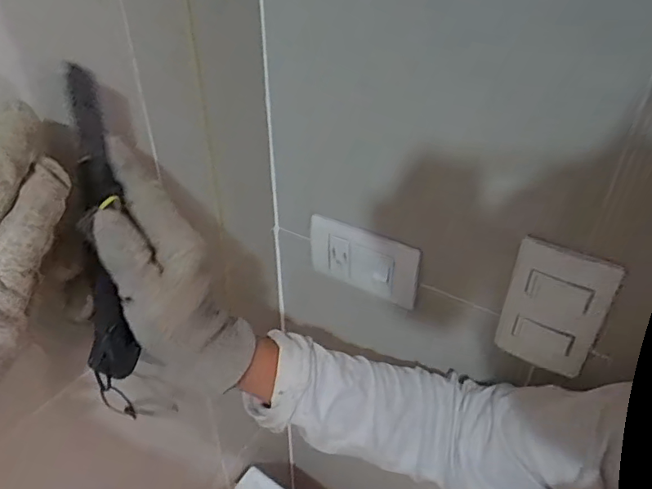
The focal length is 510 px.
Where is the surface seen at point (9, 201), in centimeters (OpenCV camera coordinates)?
(-15.3, -2.1, 24.7)

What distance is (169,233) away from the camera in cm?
33.0

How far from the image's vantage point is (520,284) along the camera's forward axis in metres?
0.39

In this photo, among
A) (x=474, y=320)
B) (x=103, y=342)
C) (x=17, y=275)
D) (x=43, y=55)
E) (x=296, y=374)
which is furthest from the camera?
(x=474, y=320)

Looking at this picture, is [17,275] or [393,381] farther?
[393,381]

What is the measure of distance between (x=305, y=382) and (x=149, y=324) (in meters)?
0.13

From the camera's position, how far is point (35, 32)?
0.29 meters

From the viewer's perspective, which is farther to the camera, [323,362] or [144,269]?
[323,362]

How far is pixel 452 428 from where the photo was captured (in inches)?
16.23

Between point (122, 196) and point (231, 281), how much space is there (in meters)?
0.20

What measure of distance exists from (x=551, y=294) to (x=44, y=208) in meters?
0.34

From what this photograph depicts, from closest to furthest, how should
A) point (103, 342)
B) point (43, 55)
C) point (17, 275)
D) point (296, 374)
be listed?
point (17, 275) < point (43, 55) < point (103, 342) < point (296, 374)

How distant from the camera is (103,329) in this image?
13.51 inches

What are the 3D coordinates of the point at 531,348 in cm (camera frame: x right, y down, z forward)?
(16.6, 8.4, 41.3)

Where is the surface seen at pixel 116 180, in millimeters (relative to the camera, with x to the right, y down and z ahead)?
(-130, -40, 316)

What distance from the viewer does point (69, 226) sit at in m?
0.31

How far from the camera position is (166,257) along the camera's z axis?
32.7 centimetres

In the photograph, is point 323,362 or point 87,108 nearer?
point 87,108

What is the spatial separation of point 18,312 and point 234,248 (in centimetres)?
24.3

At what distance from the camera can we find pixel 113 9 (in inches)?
12.19

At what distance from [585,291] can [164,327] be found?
11.35 inches

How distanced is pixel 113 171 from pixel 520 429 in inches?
13.06

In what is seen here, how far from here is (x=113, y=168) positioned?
0.31m
